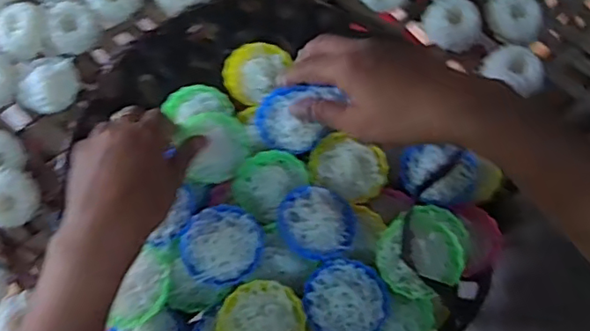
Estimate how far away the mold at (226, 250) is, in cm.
43.3
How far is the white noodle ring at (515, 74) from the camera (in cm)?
55.0
